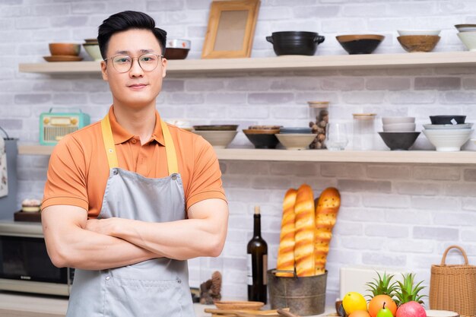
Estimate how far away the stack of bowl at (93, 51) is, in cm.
367.4
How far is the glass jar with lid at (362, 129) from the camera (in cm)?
334.2
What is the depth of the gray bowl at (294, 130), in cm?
329.5
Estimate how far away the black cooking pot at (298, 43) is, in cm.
326.6
